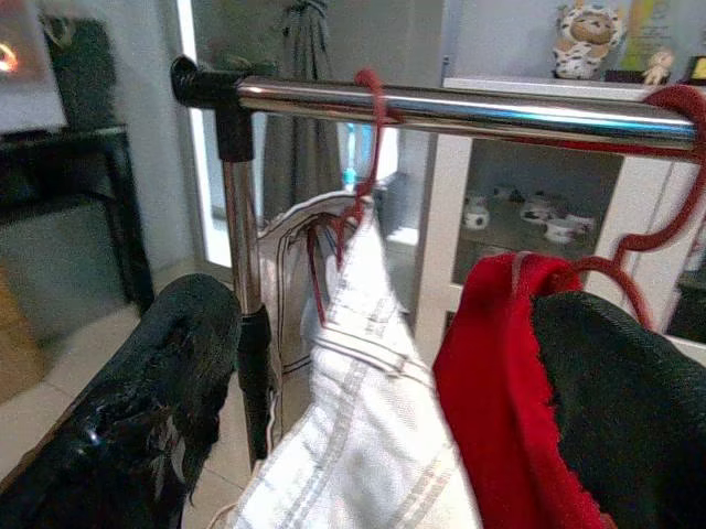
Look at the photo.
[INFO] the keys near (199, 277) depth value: Can't see any keys
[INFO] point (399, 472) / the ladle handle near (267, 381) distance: No ladle handle visible
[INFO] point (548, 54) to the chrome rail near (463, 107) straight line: 0.956 m
